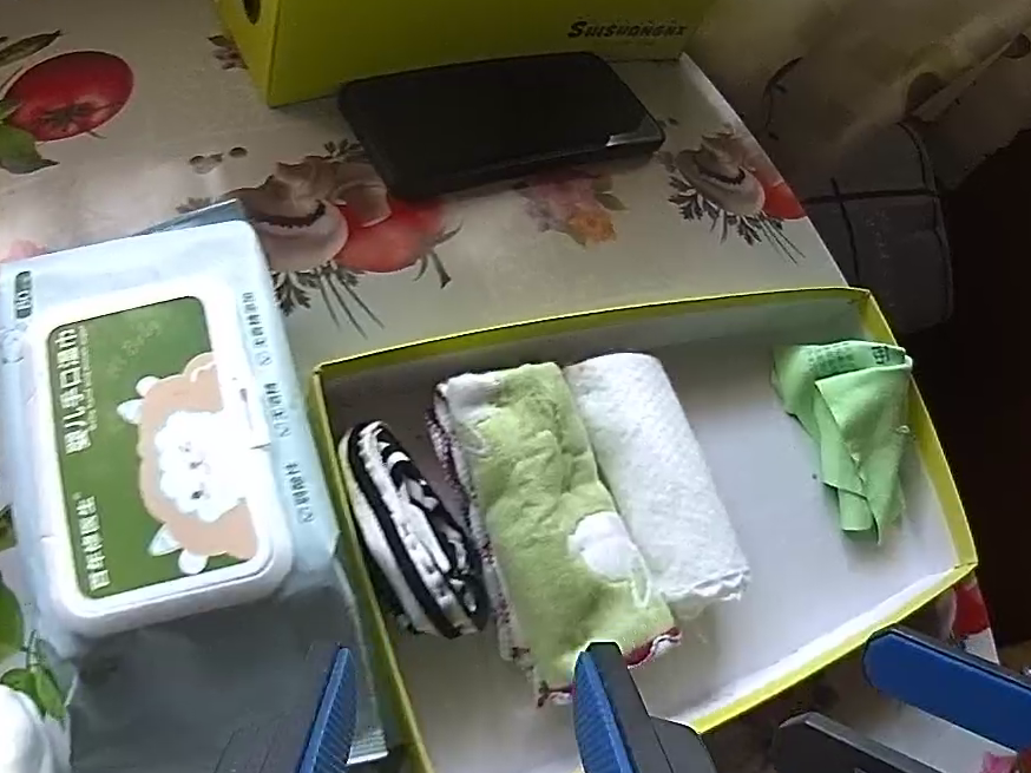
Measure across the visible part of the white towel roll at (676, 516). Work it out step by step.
True size ≈ 10.2 cm
Edge pixels: (606, 355), (715, 605)
Size in pixels = √((715 − 606)² + (605 − 355)²) = 273 px
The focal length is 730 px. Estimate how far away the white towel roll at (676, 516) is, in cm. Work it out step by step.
Distance = focal length × true size ÷ size in pixels = 730 × 10.2 ÷ 273 = 27.3 cm
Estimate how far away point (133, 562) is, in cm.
16.7
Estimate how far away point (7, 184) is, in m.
0.258
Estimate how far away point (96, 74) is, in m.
0.288
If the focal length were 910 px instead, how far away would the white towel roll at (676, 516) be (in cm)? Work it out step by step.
Distance = focal length × true size ÷ size in pixels = 910 × 10.2 ÷ 273 = 34.0 cm
